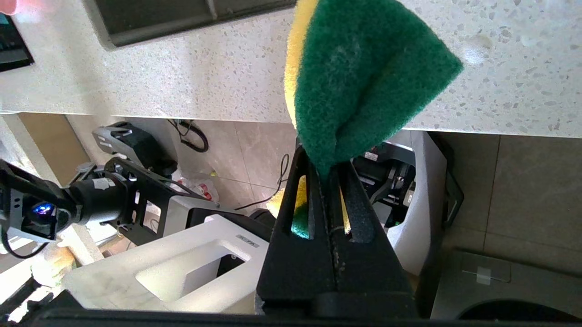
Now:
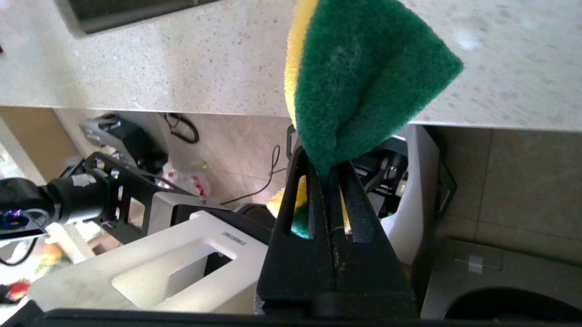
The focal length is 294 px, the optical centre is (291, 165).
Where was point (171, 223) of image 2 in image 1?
[186, 226]
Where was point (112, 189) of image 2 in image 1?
[130, 193]
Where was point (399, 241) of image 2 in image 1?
[406, 251]
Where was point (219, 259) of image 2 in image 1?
[232, 261]
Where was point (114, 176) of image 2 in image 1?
[132, 180]
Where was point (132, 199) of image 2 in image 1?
[148, 202]
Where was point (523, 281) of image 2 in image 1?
[533, 294]
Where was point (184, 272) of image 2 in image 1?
[199, 272]
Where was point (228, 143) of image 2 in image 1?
[237, 152]
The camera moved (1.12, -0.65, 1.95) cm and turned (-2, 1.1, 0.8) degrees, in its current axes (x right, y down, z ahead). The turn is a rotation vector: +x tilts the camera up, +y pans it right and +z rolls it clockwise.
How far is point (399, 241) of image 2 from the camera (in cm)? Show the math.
Match in image 1: (406, 251)
Lens distortion: small
With the camera's turn undone = (406, 251) rotated by (2, -1.1, -0.8) degrees = (400, 238)
Disparity in y = 238 - 241 = -3 px, too small to triangulate
Estimated depth ≈ 100.1 cm
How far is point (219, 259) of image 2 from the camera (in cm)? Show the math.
Match in image 1: (232, 261)
Lens distortion: small
With the camera's turn undone = (232, 261) rotated by (2, -1.1, -0.8) degrees = (228, 251)
Disparity in x = 228 - 219 = 9 px, too small to triangulate
Estimated depth ≈ 48.6 cm
